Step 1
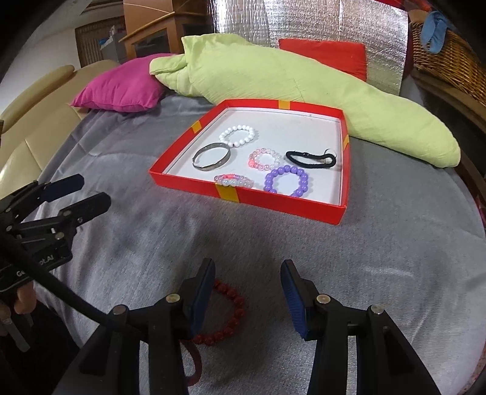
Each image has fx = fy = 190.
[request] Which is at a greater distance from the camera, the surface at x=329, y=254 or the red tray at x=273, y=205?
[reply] The red tray at x=273, y=205.
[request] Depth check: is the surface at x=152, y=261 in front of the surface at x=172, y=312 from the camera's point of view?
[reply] No.
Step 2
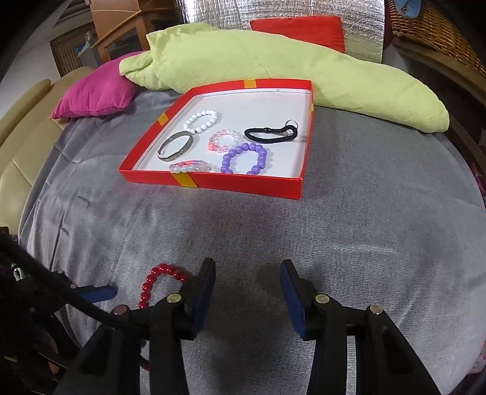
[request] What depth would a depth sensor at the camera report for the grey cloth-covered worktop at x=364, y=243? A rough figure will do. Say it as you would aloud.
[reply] Fifteen centimetres.
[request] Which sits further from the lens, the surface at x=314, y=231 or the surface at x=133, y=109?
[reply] The surface at x=133, y=109.
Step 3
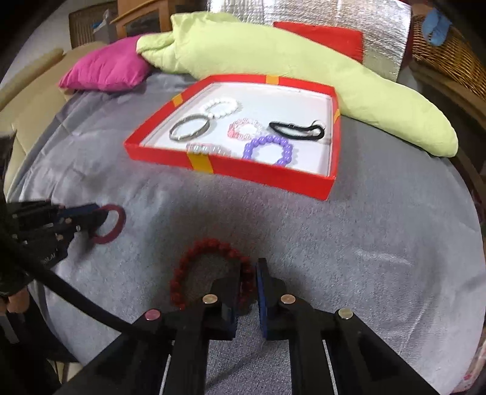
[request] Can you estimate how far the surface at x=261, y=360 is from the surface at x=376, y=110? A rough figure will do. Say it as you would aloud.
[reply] Forty-one centimetres.
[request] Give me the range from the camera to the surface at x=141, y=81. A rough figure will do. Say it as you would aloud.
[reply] Thirty-eight centimetres.
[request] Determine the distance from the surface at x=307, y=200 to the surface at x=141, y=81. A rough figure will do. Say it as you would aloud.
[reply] Fifty-six centimetres.
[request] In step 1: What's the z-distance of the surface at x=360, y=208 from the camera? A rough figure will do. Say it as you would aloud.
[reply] Twenty centimetres.
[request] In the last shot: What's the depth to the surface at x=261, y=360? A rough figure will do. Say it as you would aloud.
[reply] Ten centimetres.
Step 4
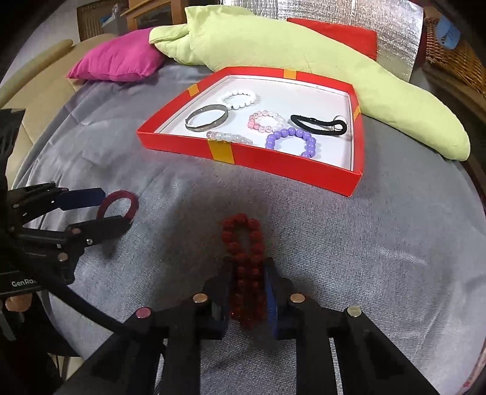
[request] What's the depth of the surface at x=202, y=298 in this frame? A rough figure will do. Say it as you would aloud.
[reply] Eight centimetres.
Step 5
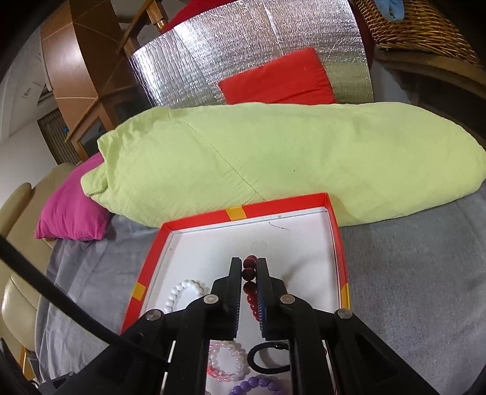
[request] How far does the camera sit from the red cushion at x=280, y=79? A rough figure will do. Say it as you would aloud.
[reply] Fifty-four centimetres.
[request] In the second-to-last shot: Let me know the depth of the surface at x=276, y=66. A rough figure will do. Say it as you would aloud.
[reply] Twenty-eight centimetres.
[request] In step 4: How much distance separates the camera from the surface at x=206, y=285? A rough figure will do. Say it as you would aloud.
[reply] Nine centimetres.
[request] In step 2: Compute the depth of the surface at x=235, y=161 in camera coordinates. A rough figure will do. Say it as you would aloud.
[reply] Twenty-two centimetres.
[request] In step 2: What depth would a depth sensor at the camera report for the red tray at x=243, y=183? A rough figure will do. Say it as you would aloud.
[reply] Eighteen centimetres.
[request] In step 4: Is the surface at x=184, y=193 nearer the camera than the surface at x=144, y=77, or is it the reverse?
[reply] The surface at x=184, y=193.
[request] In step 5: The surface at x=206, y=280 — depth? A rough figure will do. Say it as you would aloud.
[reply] Twenty-two centimetres.
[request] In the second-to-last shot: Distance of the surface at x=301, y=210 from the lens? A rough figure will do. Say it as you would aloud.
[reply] Fifteen centimetres.
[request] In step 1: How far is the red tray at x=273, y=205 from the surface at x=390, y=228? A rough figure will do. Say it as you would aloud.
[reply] Fifteen centimetres.
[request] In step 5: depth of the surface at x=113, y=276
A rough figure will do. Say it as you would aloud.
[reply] Thirty-one centimetres.
